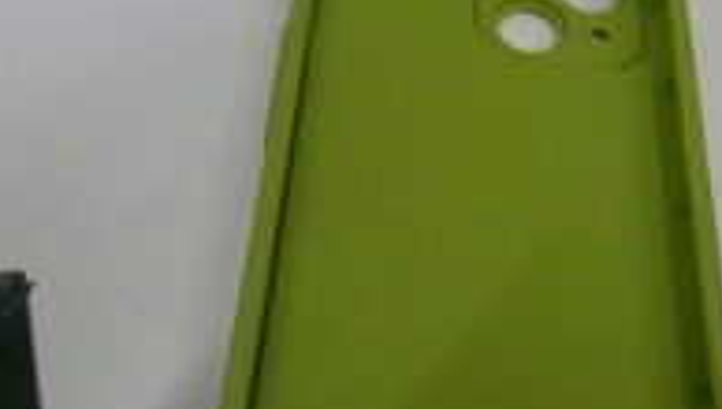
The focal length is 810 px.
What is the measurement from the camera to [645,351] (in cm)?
13.5

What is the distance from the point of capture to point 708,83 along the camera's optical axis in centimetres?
16.9

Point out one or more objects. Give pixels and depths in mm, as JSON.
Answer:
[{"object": "phone case", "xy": [489, 351], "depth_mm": 133}]

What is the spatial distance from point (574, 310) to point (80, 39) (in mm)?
110

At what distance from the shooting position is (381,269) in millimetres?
140

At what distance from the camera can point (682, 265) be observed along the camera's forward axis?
0.139 m

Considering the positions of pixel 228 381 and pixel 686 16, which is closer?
pixel 228 381

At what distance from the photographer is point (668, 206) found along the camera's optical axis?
0.150 meters

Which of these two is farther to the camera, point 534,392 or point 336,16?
point 336,16

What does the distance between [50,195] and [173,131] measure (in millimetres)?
26

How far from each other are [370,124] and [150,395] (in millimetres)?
65

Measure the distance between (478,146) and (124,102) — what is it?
6.9cm

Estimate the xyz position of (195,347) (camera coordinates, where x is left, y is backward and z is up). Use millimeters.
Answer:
(27, -131, -24)

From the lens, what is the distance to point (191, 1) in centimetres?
17.1

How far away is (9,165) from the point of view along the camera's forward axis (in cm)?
14.7

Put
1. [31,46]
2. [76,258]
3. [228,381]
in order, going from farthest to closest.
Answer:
[31,46] > [76,258] > [228,381]

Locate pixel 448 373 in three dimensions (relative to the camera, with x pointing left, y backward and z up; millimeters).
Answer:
(-14, -130, -27)

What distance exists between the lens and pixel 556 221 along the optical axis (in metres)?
0.147
